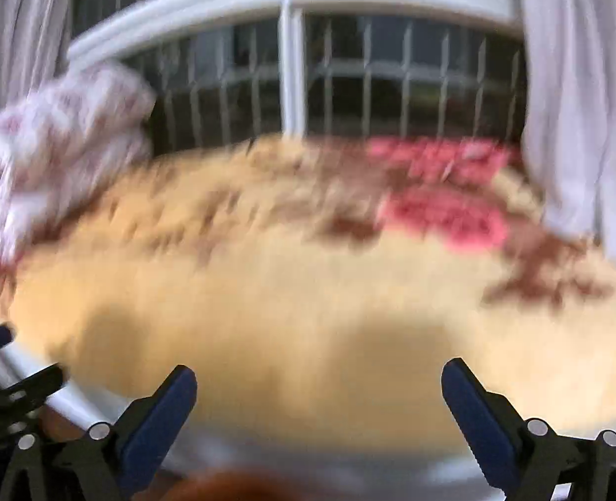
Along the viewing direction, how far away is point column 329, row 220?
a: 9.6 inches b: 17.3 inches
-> b
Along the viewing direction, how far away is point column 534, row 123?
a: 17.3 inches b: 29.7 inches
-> a
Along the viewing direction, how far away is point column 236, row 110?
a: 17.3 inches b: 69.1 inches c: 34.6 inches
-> c
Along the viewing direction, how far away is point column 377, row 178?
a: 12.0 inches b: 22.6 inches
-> b
